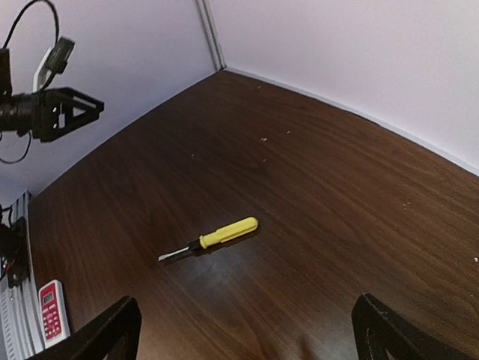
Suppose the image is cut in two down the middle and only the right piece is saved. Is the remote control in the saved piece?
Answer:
No.
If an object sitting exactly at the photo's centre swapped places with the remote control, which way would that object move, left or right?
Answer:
Left.
